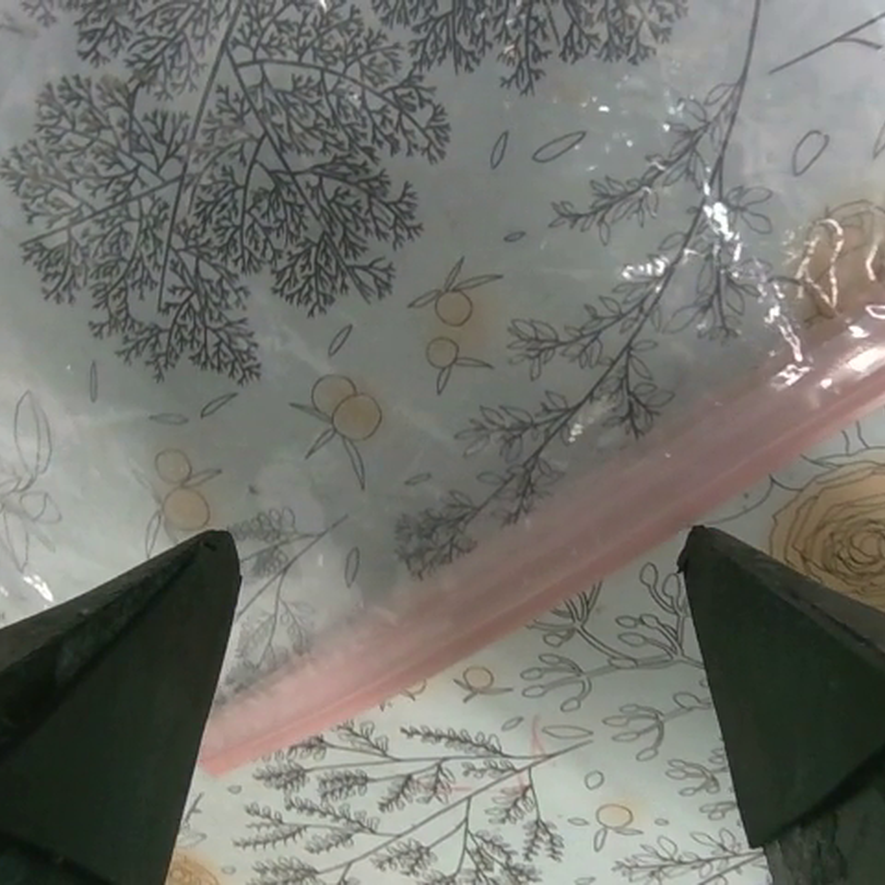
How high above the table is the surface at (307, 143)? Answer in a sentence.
It's 0 mm up.
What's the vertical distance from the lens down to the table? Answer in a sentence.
It's 139 mm up.
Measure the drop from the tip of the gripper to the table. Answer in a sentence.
I'd estimate 17 mm.
